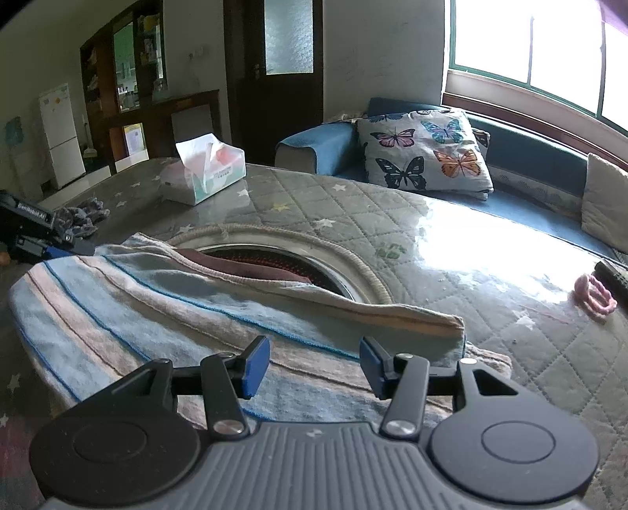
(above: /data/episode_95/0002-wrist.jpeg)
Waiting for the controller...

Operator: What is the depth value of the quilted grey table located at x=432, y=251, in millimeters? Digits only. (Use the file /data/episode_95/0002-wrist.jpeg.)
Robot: 314
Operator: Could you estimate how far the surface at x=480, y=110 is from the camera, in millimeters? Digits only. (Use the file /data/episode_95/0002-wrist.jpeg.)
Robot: 1541
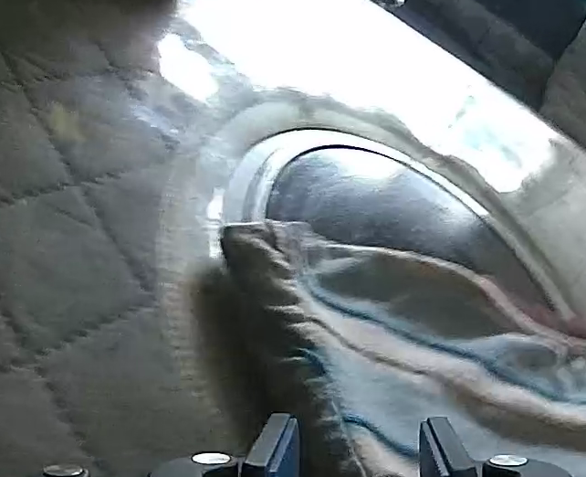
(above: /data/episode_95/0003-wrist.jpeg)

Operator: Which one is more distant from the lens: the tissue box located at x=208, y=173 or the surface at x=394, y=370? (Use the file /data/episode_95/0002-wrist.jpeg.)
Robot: tissue box located at x=208, y=173
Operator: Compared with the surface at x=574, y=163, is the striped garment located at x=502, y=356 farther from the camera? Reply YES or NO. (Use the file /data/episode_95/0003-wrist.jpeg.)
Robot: NO
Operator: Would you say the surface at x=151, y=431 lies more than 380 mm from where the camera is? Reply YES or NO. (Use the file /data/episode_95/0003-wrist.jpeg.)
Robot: NO
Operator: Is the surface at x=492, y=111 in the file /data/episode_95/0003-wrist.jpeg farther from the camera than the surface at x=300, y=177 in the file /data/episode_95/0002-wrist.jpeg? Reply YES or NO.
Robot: YES
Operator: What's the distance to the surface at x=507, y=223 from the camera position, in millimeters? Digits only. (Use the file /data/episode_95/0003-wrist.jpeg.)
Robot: 456
